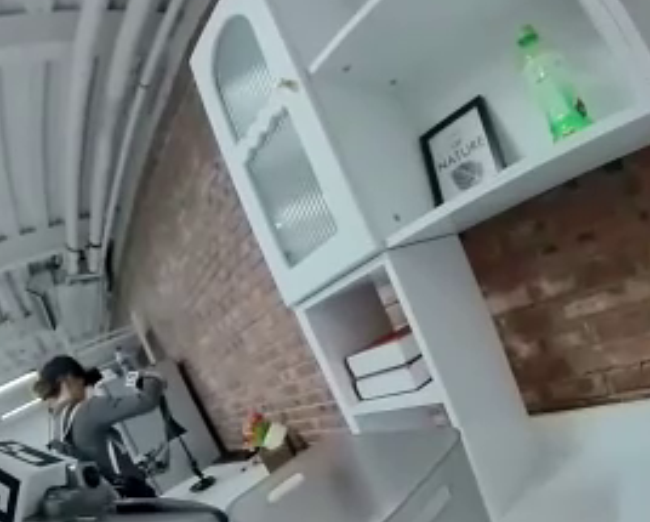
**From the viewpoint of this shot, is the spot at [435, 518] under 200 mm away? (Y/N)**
N

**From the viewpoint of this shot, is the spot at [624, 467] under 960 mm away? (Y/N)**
Y

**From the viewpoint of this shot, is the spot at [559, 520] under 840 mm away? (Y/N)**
Y

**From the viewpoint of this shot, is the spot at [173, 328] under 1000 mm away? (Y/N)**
N

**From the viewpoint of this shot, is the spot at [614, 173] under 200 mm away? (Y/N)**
N

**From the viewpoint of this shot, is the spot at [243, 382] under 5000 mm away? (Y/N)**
Y

